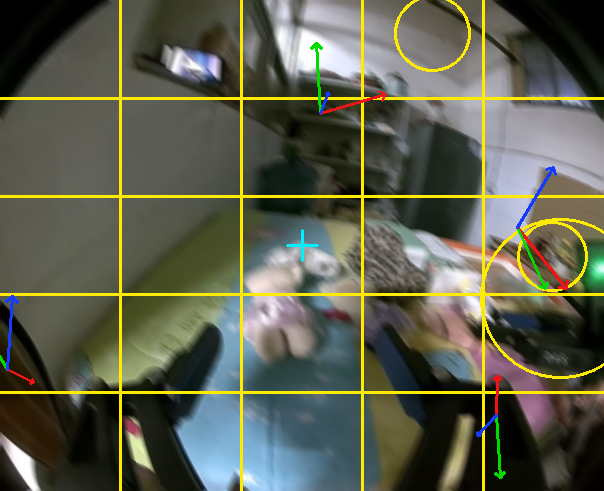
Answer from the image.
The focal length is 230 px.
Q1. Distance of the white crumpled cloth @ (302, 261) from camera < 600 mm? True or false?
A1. true

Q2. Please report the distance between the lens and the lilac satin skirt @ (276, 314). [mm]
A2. 177

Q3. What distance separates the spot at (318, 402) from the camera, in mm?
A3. 141

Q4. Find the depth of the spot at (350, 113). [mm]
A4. 1879

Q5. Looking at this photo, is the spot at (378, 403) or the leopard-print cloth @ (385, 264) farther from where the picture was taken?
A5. leopard-print cloth @ (385, 264)

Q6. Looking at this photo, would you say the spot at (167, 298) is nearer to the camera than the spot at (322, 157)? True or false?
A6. true

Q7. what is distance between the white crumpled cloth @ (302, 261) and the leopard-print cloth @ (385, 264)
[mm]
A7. 88

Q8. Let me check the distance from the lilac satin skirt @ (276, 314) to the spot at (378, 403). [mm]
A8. 105

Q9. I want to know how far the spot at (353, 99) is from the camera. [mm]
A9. 1831

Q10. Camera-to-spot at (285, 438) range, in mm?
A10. 114

